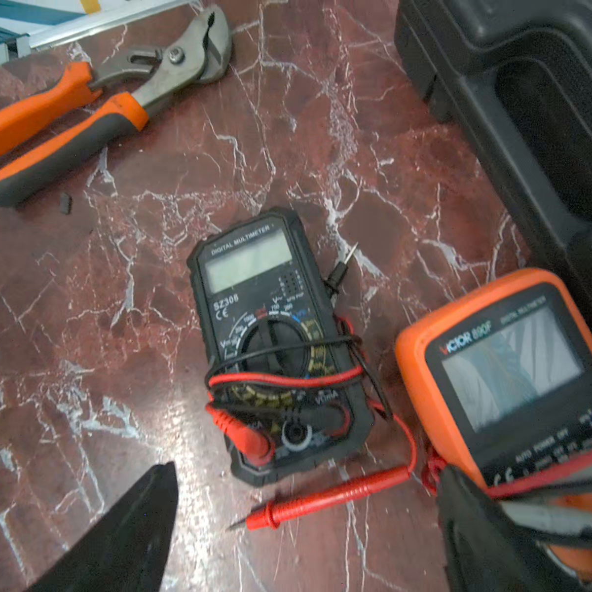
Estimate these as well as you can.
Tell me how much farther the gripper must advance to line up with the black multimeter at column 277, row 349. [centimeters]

6.1

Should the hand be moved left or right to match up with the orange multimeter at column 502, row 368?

right

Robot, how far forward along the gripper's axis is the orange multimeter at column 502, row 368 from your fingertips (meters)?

0.053

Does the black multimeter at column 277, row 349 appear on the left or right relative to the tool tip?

left

